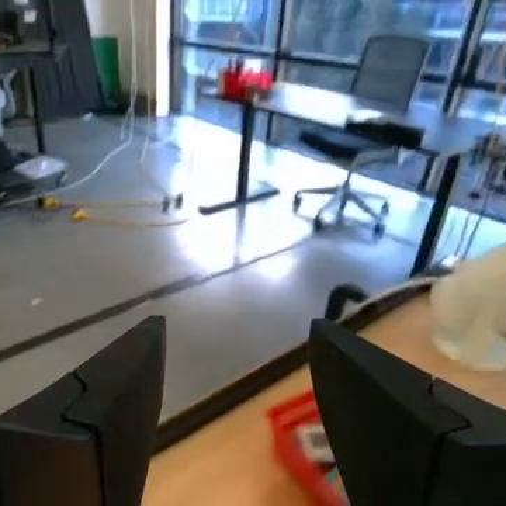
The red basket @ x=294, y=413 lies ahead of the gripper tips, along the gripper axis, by 30.2 cm.
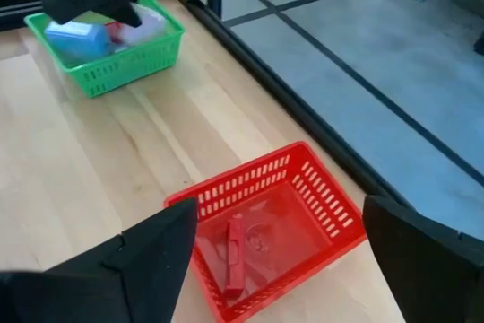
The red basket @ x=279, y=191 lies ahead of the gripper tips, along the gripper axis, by 19.6 cm.
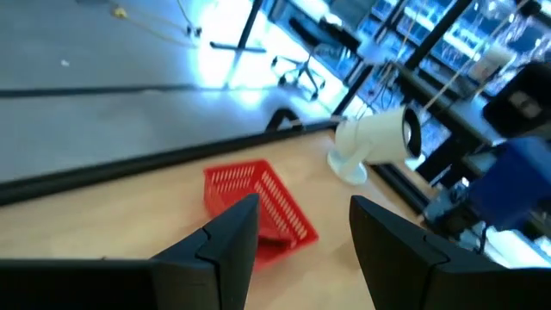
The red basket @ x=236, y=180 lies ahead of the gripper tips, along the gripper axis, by 29.8 cm.
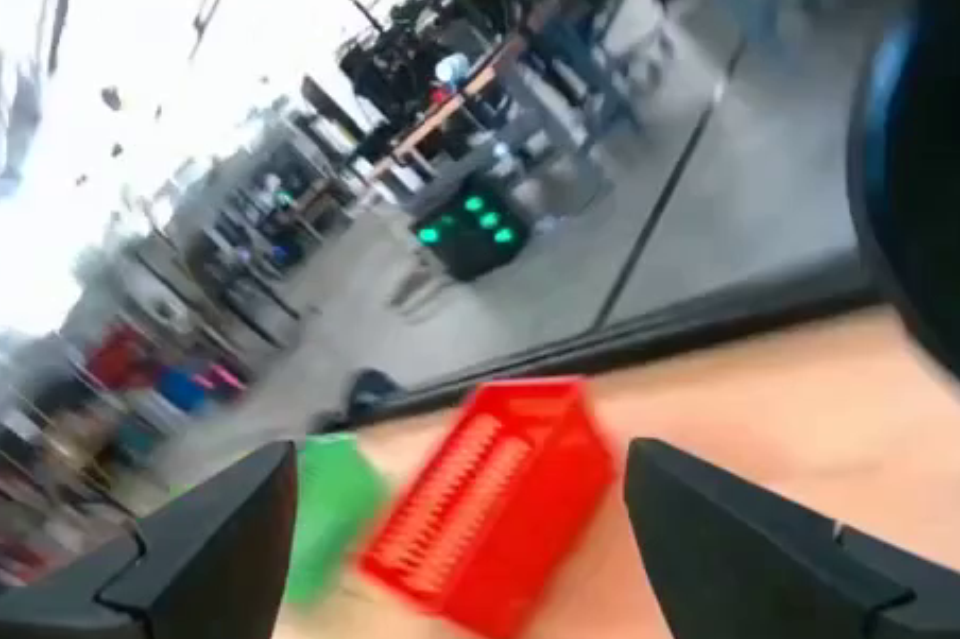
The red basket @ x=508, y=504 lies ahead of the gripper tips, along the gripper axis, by 20.5 cm.
